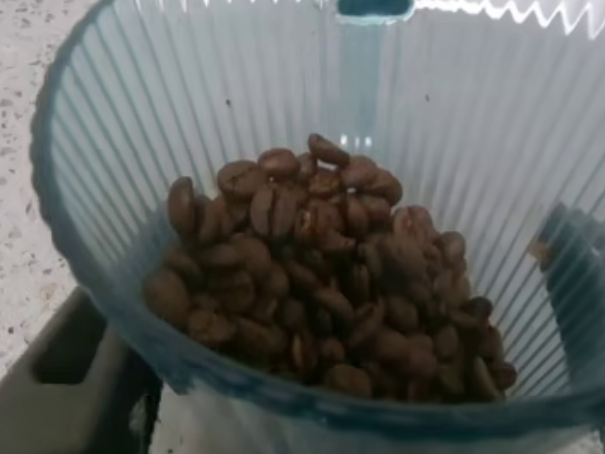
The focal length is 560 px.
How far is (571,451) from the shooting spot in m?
0.152

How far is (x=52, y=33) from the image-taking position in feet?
0.753

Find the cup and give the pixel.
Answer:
[420,187]

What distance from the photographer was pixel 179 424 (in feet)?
0.480

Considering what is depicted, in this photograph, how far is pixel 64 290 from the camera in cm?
16.6

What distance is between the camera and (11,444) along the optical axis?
0.224 feet

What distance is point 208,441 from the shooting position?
0.145 meters

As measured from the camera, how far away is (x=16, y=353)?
15.4 centimetres
